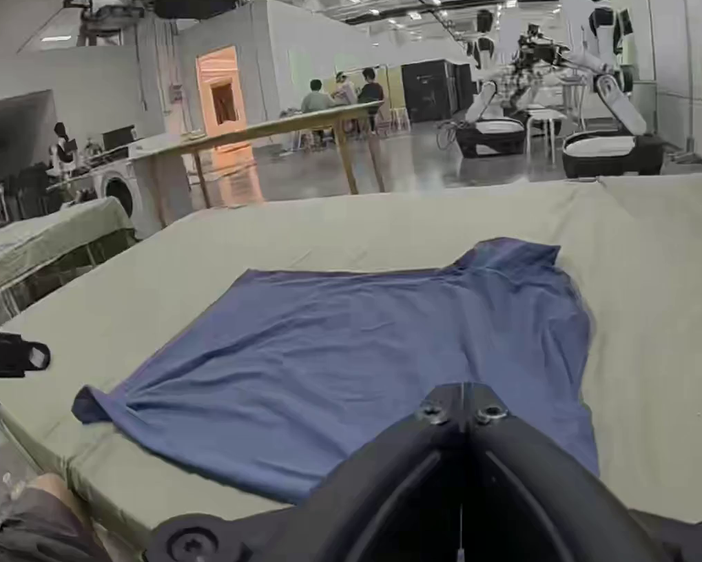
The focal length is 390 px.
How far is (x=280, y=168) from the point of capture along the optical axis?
19.911ft

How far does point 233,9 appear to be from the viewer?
20.810 ft

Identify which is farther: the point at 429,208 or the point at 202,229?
the point at 202,229

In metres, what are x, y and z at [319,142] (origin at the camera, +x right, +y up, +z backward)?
(-0.673, 2.537, -7.071)

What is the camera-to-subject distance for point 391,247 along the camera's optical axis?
827mm

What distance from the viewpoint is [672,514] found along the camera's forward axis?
20.4 centimetres

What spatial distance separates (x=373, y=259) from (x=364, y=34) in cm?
830.9

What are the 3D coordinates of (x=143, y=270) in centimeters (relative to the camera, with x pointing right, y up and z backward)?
(-60.7, 1.1, -106.2)

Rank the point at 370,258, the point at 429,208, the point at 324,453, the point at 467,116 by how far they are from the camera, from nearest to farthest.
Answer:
the point at 324,453 → the point at 370,258 → the point at 429,208 → the point at 467,116

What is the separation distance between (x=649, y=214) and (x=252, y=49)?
304.15 inches

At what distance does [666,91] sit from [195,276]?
3.98 meters

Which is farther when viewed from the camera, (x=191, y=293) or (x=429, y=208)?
(x=429, y=208)

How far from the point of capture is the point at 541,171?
9.421 ft

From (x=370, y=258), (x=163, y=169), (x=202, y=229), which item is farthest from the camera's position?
(x=163, y=169)

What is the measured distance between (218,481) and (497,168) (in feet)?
11.44

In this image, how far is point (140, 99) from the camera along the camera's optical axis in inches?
276.87

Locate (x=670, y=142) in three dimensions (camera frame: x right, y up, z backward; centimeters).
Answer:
(295.2, 126.3, -262.0)

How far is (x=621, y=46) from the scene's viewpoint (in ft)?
5.67

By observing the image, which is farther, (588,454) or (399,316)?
(399,316)

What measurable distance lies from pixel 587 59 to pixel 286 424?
8.098 ft

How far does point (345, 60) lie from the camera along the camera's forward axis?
7585 mm

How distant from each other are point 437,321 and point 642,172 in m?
2.32

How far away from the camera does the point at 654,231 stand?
1.973 feet
